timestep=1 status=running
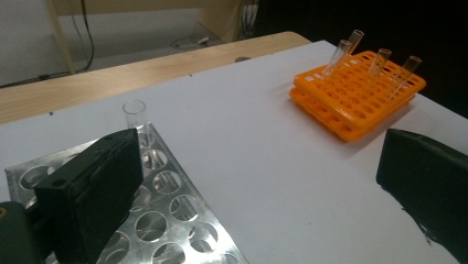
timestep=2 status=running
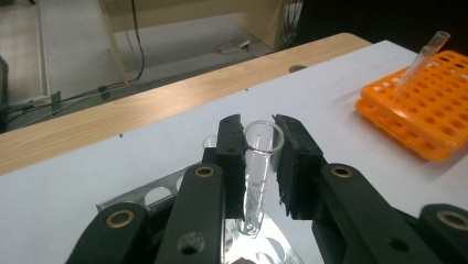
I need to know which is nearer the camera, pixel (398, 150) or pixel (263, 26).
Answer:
Pixel (398, 150).
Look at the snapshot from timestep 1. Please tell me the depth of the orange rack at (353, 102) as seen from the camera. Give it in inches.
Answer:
13.8 inches.
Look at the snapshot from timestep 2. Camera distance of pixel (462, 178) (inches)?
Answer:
11.2 inches.
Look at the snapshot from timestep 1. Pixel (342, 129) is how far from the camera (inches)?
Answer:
13.2 inches.
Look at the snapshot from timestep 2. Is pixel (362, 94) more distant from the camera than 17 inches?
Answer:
Nope.
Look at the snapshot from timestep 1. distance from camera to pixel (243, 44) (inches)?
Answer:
21.8 inches.
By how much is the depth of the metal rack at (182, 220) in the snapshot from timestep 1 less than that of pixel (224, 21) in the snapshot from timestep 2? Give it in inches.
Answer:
81.6 inches.
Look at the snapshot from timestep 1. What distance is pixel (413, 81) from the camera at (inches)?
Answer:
16.6 inches.
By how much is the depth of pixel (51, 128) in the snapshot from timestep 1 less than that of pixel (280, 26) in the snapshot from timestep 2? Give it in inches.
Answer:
57.6 inches.
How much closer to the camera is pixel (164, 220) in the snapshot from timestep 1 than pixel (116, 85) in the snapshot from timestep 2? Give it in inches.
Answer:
53.3 inches.
